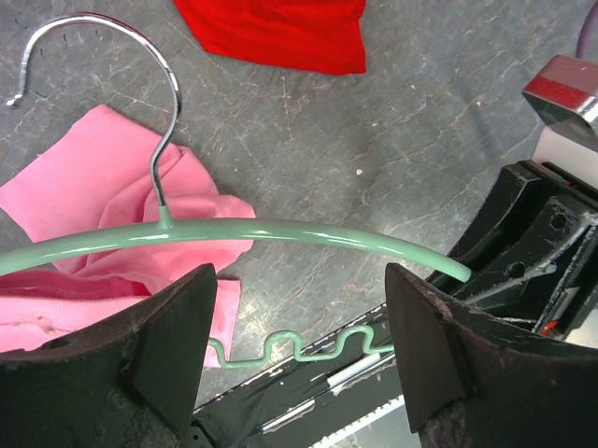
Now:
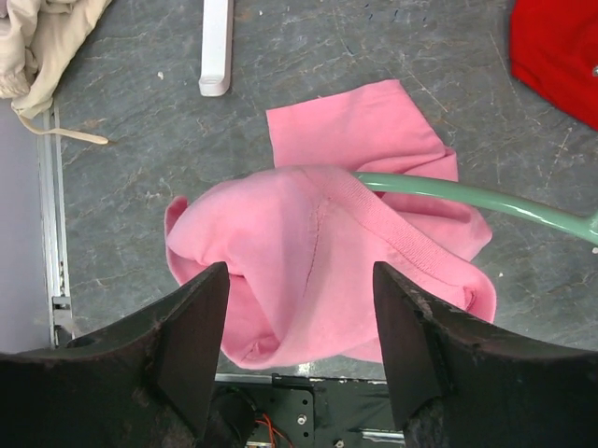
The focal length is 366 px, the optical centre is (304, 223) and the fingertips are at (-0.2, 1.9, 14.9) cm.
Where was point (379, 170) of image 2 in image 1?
[127, 202]
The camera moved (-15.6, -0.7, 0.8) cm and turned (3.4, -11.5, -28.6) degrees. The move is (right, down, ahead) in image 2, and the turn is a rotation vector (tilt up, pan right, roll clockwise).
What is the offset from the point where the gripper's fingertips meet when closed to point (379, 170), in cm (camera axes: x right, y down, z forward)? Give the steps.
In image 1: (127, 202)
Lens distortion: small
With the camera's turn undone = (127, 202) rotated by (-3.4, 11.5, 28.6) degrees = (232, 165)
Shift in x = 232 - 379 = -147 px
Pixels from centre = 232 - 304 = -72 px
Depth = (focal length * move right - pixels from centre * move ahead) / shift = (366 * (-15.6) - (-72) * 0.8) / (-147) = (-5709.6 - (-57.6)) / (-147) = -5652 / (-147) = 38.4 cm
Right of the camera = (x - centre x) * depth / focal length = (379 - 304) * 38.4 / 366 = 7.9 cm
Down from the camera = (y - centre y) * depth / focal length = (170 - 223) * 38.4 / 366 = -5.6 cm
Offset = (right, down, depth) - fingertips = (7.9, -5.6, 38.4) - (-0.2, 1.9, 14.9) = (8.1, -7.5, 23.5) cm
Would closing now pinch that exact spot? no
